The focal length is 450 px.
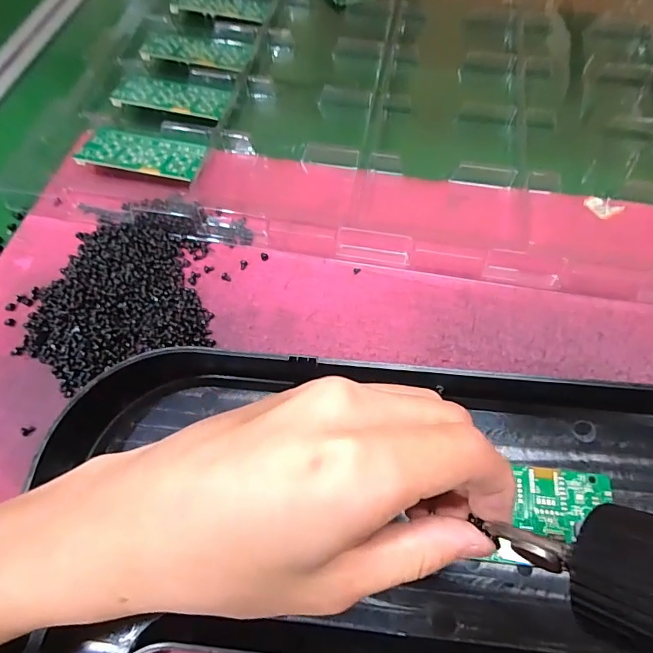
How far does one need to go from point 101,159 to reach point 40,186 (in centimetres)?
6.2

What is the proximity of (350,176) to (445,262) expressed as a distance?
0.101 m

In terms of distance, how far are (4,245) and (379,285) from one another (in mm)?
275

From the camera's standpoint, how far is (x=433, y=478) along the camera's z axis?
0.126 meters

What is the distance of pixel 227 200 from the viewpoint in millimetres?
340

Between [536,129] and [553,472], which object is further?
[536,129]

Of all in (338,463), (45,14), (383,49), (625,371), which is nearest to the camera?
(338,463)

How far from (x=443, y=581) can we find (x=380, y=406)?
144mm

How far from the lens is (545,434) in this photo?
260 mm

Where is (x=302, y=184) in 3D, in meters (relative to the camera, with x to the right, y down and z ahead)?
(-0.019, -0.109, 0.347)

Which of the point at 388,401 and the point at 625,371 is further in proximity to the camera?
the point at 625,371

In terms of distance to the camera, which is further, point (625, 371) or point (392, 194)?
point (392, 194)

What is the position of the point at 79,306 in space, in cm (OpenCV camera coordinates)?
(-15.9, -1.3, 29.2)

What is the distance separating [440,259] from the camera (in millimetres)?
316

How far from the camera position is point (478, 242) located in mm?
320

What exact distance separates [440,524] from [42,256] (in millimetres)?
314

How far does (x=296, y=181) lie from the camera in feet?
1.145

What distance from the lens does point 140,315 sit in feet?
0.978

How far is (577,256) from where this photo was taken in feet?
1.023

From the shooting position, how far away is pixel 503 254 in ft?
1.033

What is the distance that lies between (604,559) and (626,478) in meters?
0.173

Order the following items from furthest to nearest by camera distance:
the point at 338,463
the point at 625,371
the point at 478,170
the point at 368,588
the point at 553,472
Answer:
the point at 478,170, the point at 625,371, the point at 553,472, the point at 368,588, the point at 338,463

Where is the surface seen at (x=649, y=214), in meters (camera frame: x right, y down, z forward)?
(0.234, -0.081, 0.328)
